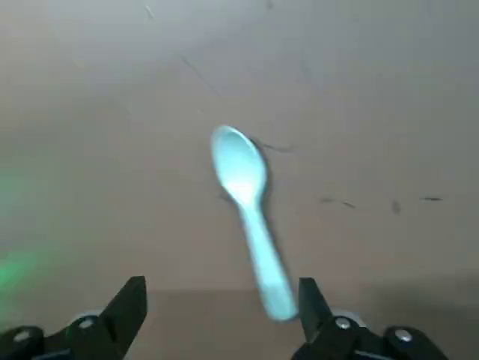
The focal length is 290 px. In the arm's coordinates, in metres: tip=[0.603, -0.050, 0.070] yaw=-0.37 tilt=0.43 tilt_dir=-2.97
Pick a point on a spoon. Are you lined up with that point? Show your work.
Spoon: pixel (251, 214)
Spot straight below the gripper: (262, 226)
Offset right in the picture ≈ -0.009 m
Offset up in the picture ≈ 0.008 m
Picture right, in the arm's axes = (cos(yaw), sin(yaw)) = (cos(-0.37), sin(-0.37)) = (0.932, -0.362)
Picture up, in the arm's axes = (-sin(yaw), cos(yaw)) = (0.362, 0.932)
Move = offset right × picture right + offset up × picture up = -0.009 × (0.932, -0.362) + 0.008 × (0.362, 0.932) = (-0.005, 0.011) m
Goal = tip + move = (0.603, -0.050) + (-0.005, 0.011) = (0.598, -0.039) m
Distance to move = √((-0.005)² + 0.011²) = 0.012 m
Lined up (within 0.02 m)? 0.012 < 0.02, so yes
